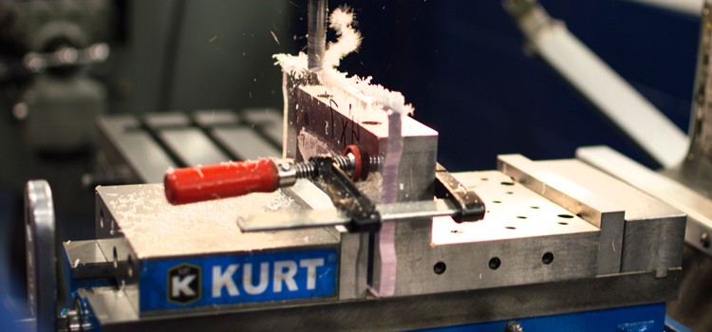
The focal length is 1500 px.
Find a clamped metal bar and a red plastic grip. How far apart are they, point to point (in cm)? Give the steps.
Clamped metal bar: at (346, 195), depth ≈ 103.0 cm
Red plastic grip: at (220, 180), depth ≈ 100.9 cm
Offset across the image ≈ 8.6 cm
Depth offset = 103.0 - 100.9 = 2.1 cm
Total distance = sqrt(offset across the image^2 + depth offset^2) = sqrt(8.6^2 + 2.1^2) = 8.9 cm
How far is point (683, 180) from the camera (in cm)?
138.3
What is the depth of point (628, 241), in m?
1.11
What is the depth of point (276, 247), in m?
1.02
